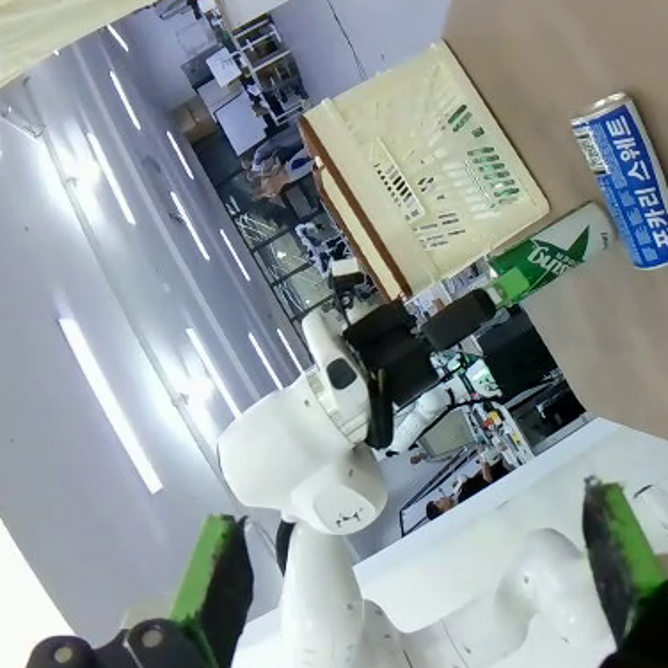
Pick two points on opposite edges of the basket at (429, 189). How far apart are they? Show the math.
True size ≈ 24.9 cm
Edges: (362, 83), (472, 260)
Apparent size = √((472 - 362)² + (260 - 83)²) = 208 px
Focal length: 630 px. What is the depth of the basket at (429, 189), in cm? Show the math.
Distance from the camera = focal length × true size / apparent size = 630 × 24.9 / 208 = 75.4 cm
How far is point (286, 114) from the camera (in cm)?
571.1
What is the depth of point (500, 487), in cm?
208.7
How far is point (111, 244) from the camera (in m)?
4.430
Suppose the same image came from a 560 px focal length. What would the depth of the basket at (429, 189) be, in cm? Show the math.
Distance from the camera = focal length × true size / apparent size = 560 × 24.9 / 208 = 67.0 cm
